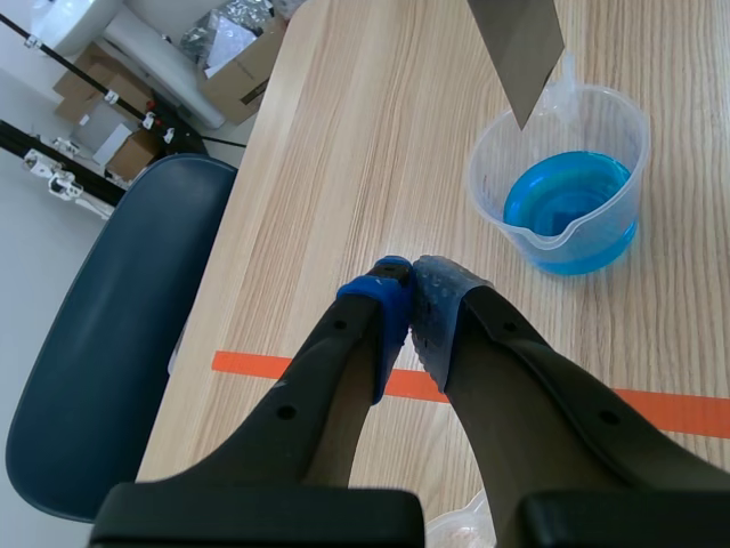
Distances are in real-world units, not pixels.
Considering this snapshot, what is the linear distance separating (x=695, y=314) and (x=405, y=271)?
0.217 m

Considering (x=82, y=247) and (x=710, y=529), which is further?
(x=82, y=247)

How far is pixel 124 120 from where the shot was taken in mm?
2033

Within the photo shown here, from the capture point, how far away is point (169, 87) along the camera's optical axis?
206.6 centimetres

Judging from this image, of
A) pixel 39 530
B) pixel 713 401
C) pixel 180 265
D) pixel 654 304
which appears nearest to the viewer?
pixel 713 401

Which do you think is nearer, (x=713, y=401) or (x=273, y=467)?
(x=273, y=467)

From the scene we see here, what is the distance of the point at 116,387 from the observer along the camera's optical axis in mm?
516

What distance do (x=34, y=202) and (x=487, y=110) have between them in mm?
1751

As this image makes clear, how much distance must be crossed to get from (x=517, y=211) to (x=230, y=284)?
0.311m

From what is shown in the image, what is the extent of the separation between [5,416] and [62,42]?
1.331 metres

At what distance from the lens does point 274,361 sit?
403 mm

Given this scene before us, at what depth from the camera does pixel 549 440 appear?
70 millimetres

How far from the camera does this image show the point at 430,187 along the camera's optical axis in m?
0.387

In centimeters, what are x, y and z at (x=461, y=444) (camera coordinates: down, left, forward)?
(10.5, -6.0, 29.0)

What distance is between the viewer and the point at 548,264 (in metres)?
0.270

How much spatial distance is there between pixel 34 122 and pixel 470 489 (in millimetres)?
2399

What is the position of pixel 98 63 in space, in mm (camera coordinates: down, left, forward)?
(-968, 1195, 1963)

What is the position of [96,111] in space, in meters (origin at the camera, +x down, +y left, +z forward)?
(-0.780, 1.244, 2.028)

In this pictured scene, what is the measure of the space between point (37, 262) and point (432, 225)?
64.41 inches

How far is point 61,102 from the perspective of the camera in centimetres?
205.7

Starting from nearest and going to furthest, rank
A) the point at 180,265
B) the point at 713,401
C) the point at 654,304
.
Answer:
the point at 713,401, the point at 654,304, the point at 180,265

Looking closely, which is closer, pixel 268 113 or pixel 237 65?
pixel 268 113

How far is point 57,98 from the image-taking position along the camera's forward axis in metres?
2.094
